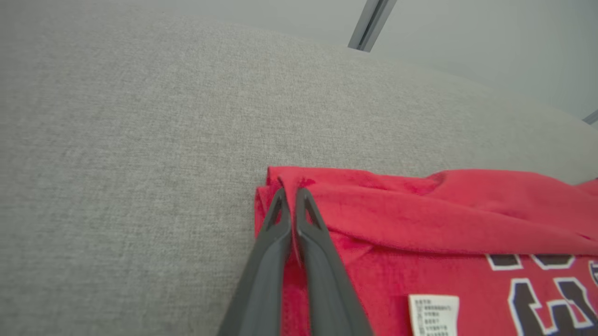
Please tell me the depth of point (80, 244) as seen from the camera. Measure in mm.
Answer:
92mm
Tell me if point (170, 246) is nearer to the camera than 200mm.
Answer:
Yes
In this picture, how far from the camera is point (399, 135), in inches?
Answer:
7.5in
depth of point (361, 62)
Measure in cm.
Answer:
27.7cm
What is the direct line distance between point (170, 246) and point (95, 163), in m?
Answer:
0.062m
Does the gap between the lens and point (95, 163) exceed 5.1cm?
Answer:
Yes
